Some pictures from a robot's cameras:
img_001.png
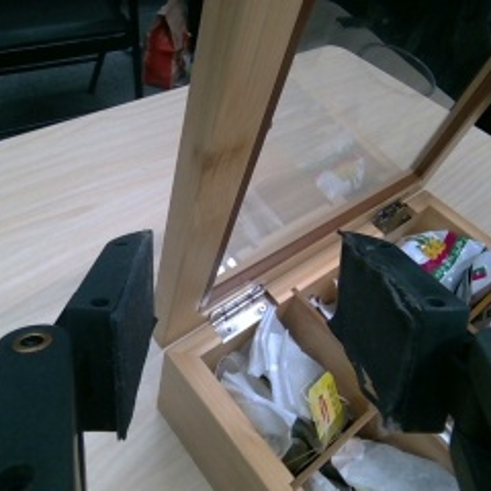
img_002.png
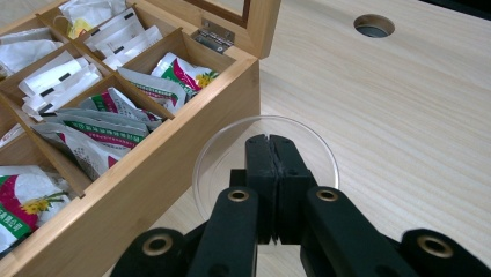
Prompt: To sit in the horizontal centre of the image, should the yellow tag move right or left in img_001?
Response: left

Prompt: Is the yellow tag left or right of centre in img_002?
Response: left

